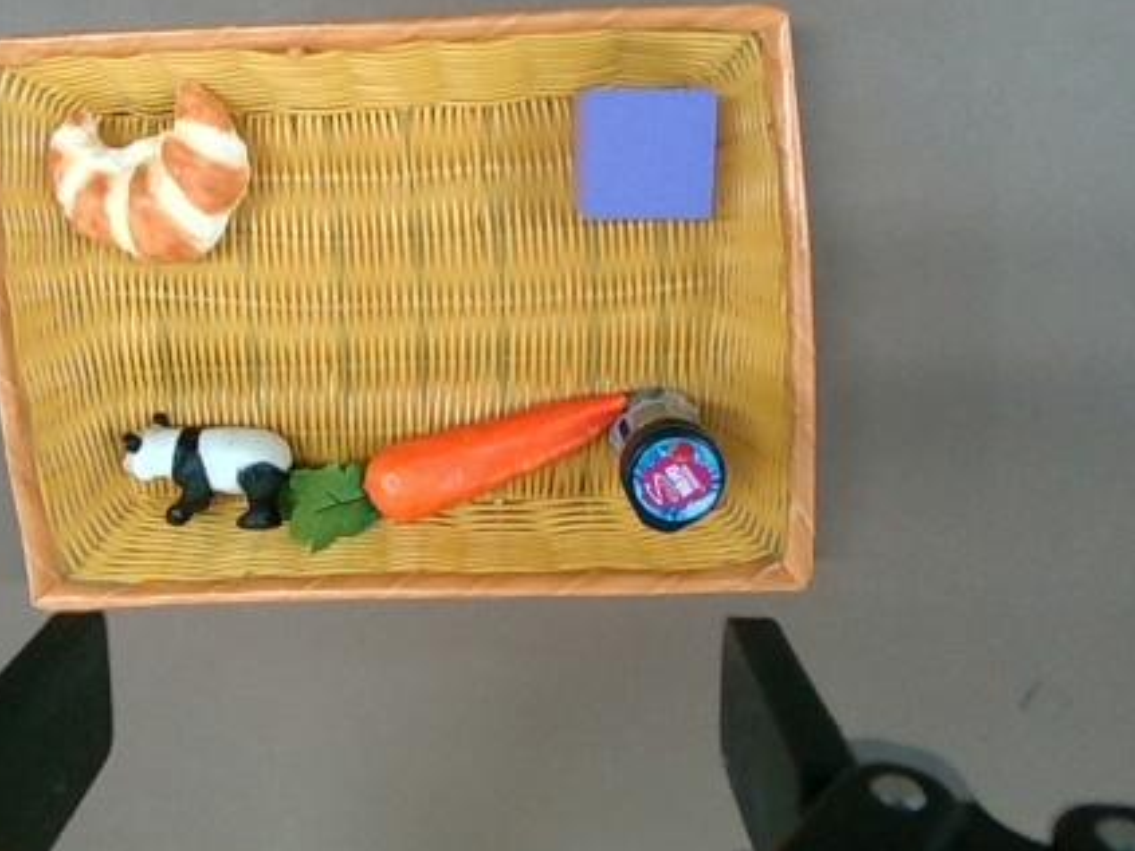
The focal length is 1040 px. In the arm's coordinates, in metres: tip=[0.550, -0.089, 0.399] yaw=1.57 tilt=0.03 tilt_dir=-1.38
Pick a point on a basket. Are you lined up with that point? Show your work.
Basket: pixel (409, 280)
Spot straight below the gripper: (482, 331)
Gap right in the picture ≈ -0.039 m
Gap up in the picture ≈ 0.029 m
Picture right, in the arm's axes = (cos(yaw), sin(yaw)) = (cos(1.57), sin(1.57)) = (0.001, 1.000)
Picture up, in the arm's axes = (-sin(yaw), cos(yaw)) = (-1.000, 0.001)
Move = gap right × picture right + gap up × picture up = -0.039 × (0.001, 1.000) + 0.029 × (-1.000, 0.001) = (-0.029, -0.039) m
Goal = tip + move = (0.550, -0.089) + (-0.029, -0.039) = (0.521, -0.128) m
Distance to move = √((-0.029)² + (-0.039)²) = 0.049 m
Lined up (within 0.02 m)? 0.049 ≥ 0.02, so no
